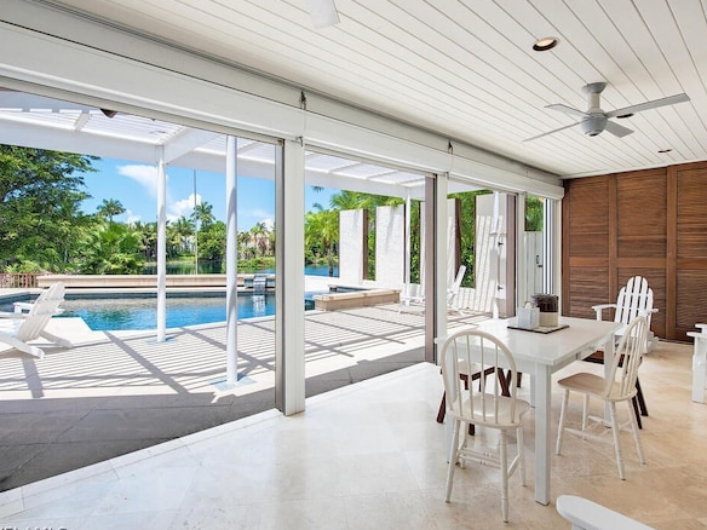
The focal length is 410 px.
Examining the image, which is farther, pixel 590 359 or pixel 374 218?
pixel 374 218

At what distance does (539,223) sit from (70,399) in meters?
10.2

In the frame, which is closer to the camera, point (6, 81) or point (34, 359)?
point (6, 81)

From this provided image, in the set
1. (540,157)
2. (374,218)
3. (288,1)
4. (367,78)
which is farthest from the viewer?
(374,218)

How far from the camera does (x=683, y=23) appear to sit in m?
2.18

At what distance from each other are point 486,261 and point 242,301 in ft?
21.2

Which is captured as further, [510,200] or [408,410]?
[510,200]

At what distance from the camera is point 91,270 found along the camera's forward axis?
1308 centimetres

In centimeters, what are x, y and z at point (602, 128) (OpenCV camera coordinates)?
(187, -103, 303)

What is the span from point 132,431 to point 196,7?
9.27 ft

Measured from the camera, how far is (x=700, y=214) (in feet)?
18.4

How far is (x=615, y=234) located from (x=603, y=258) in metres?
0.42

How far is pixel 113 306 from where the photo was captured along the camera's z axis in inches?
388

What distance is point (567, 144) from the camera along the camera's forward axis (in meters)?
4.80

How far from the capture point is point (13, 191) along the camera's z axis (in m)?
11.2

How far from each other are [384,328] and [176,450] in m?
4.46

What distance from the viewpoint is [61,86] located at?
2211 millimetres

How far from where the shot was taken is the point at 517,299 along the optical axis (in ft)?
20.6

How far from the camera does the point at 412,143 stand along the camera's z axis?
417 centimetres

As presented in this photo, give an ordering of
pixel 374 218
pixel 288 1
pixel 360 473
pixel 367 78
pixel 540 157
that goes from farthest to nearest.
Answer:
pixel 374 218 → pixel 540 157 → pixel 367 78 → pixel 360 473 → pixel 288 1

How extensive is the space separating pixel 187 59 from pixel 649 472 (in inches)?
150

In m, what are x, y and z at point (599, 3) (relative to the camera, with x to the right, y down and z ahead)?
(1.23, -1.31, 2.00)

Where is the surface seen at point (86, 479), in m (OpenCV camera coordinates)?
(-1.52, 1.22, 2.39)
